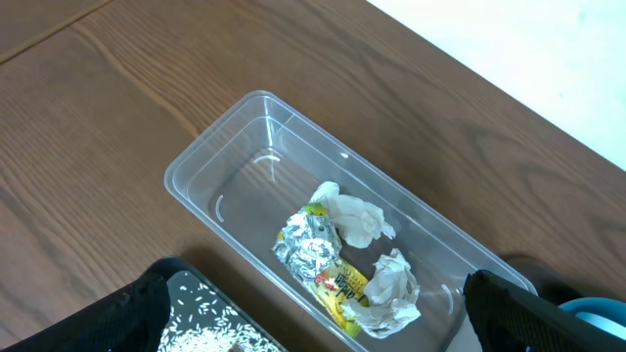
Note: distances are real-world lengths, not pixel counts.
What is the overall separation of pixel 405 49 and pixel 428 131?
144 mm

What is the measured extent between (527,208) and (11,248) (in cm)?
59.2

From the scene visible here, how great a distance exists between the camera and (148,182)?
14.41 inches

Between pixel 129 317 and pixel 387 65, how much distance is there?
1.522 ft

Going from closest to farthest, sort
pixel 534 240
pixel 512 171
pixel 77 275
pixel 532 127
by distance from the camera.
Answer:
pixel 77 275 < pixel 534 240 < pixel 512 171 < pixel 532 127

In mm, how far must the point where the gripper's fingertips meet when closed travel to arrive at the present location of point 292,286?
257

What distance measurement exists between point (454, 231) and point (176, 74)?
390 mm

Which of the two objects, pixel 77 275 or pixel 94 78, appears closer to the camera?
pixel 77 275

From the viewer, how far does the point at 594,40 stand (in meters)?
0.359

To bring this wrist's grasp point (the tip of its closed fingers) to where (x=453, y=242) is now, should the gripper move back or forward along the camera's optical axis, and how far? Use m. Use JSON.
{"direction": "forward", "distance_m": 0.199}

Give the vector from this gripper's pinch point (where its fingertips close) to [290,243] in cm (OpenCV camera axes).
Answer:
(-2.4, 3.5, 23.0)

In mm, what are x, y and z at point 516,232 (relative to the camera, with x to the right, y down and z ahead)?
(248, 68, 388)

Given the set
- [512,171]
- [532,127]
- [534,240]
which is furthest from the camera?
[532,127]

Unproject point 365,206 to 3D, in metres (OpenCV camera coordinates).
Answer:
(0.052, 0.032, 0.334)

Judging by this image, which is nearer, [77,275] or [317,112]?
[77,275]

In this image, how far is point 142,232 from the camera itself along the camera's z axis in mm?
344

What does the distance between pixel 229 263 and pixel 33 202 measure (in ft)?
0.744

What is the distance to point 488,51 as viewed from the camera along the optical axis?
44.6 cm

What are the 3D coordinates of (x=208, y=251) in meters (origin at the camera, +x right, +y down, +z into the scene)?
(-0.115, 0.081, 0.343)

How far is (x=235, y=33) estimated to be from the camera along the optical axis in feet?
1.517

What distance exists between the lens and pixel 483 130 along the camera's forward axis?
0.441m

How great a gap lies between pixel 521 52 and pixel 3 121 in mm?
658

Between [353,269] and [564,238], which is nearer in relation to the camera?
[353,269]

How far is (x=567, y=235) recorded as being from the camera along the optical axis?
1.288ft

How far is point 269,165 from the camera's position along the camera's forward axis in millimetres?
389

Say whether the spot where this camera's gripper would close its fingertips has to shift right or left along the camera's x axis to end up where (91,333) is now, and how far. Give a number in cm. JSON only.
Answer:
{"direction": "left", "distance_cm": 4.6}

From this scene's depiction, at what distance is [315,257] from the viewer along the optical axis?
1.041ft
